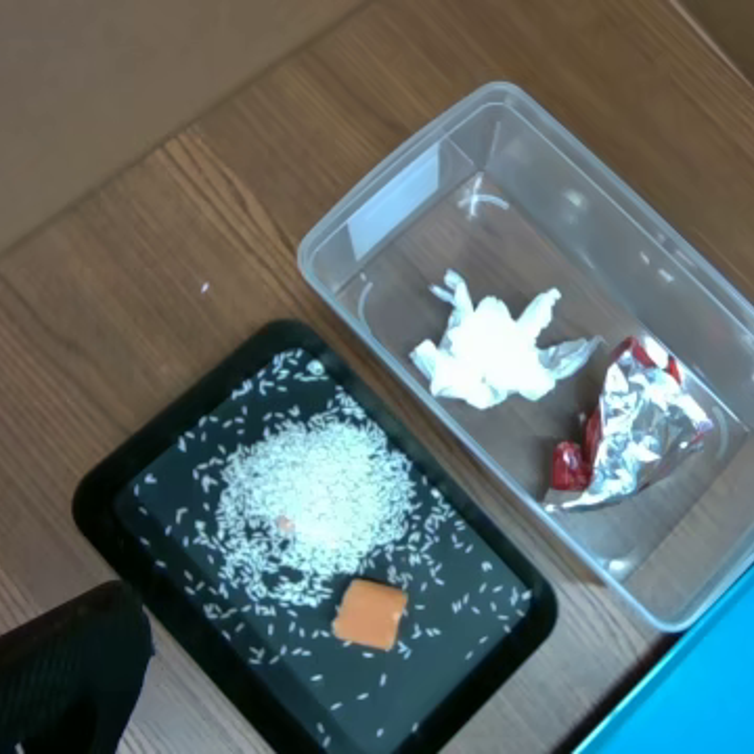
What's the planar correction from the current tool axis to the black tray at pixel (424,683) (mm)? Go 31 millimeters to the left and 306 millimeters down.
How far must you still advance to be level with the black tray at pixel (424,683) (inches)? About 9.6 inches along the axis.
